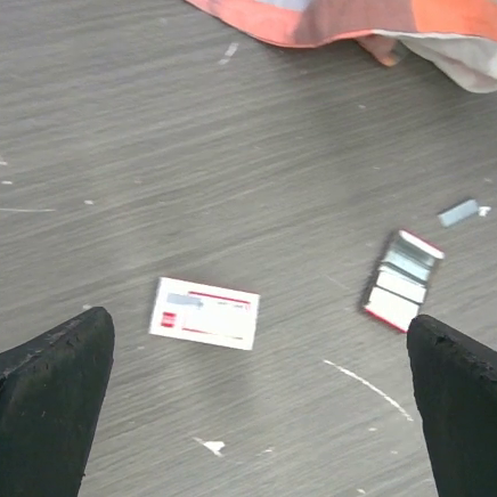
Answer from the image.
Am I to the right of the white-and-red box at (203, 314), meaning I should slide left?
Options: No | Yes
Yes
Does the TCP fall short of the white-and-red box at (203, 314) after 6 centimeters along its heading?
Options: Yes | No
Yes
